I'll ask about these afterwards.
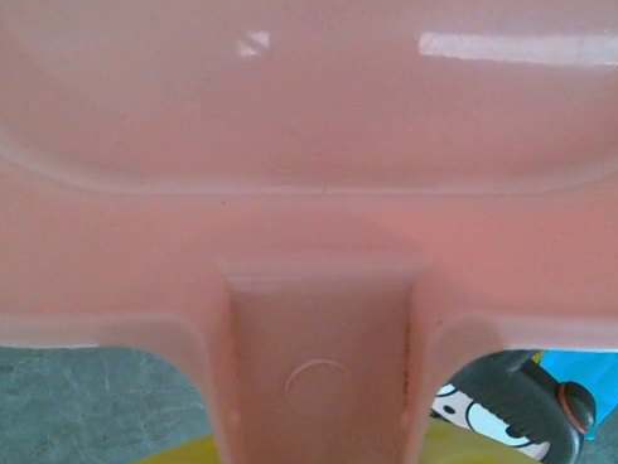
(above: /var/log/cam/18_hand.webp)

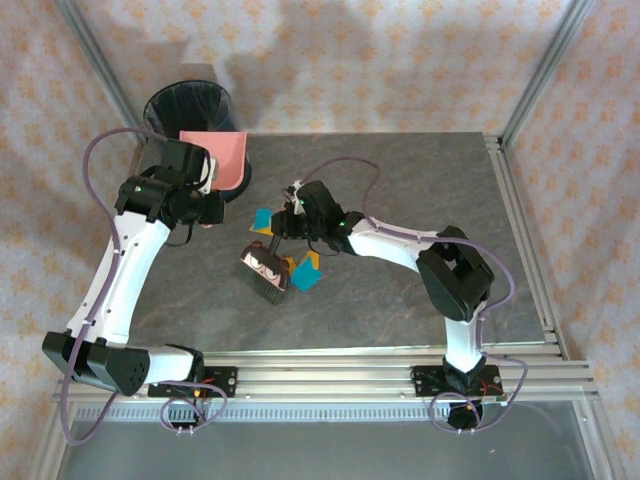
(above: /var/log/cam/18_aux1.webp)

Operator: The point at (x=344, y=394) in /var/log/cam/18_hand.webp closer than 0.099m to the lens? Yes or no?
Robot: Yes
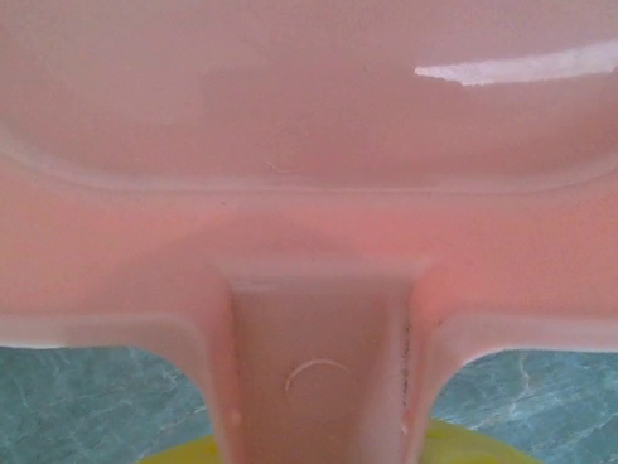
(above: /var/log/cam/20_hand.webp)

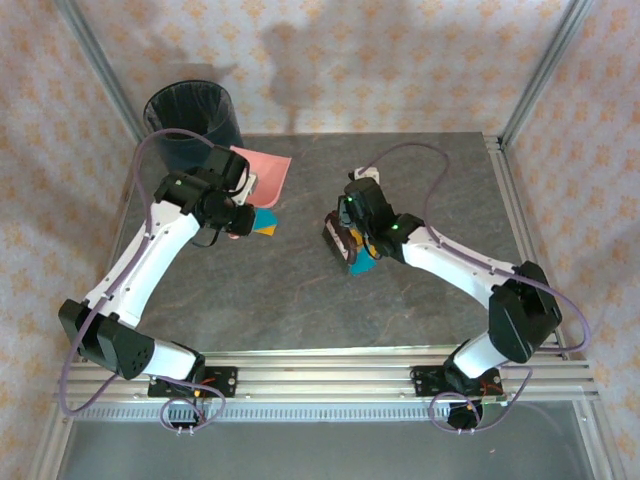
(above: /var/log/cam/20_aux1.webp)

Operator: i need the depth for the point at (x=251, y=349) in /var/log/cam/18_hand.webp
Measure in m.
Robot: 0.063
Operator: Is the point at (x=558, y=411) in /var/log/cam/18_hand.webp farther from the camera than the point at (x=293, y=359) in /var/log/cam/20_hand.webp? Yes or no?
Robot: Yes
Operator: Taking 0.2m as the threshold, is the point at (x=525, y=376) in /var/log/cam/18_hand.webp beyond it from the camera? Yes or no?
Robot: Yes
